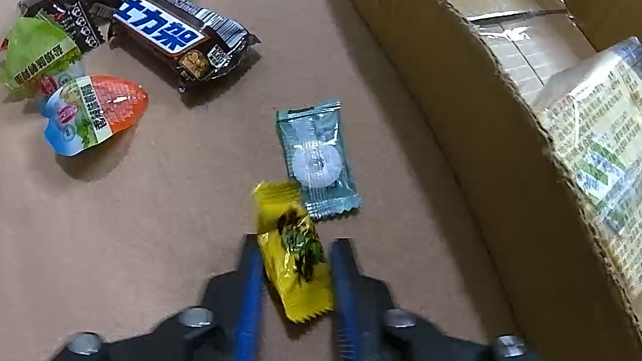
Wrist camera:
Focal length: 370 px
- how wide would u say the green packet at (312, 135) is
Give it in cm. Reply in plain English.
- The green packet at (312, 135) is approximately 2.3 cm in width.
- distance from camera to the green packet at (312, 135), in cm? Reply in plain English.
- The camera sees the green packet at (312, 135) at a depth of 14.2 cm.
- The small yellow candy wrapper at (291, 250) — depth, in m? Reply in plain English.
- Looking through the camera, the small yellow candy wrapper at (291, 250) is about 0.116 m away.
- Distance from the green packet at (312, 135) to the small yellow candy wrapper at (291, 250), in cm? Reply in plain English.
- The distance separating the small yellow candy wrapper at (291, 250) and the green packet at (312, 135) is roughly 4.7 cm.
